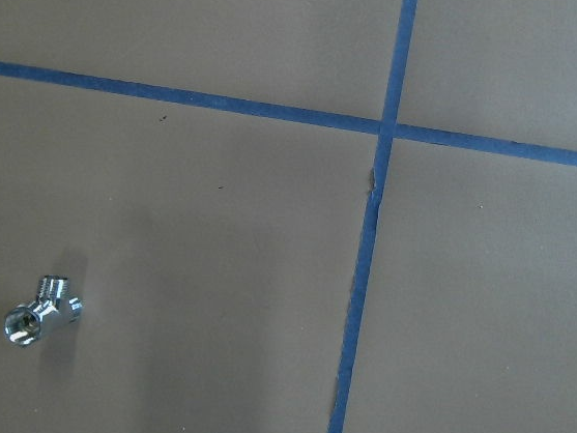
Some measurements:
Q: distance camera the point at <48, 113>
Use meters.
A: 0.348 meters
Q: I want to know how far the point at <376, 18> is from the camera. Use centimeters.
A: 33.6 centimeters
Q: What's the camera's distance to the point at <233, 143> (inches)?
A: 13.5 inches
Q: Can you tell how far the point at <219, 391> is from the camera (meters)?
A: 0.345 meters
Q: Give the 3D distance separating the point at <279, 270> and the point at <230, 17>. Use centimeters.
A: 18.5 centimeters
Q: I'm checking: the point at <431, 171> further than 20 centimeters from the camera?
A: yes
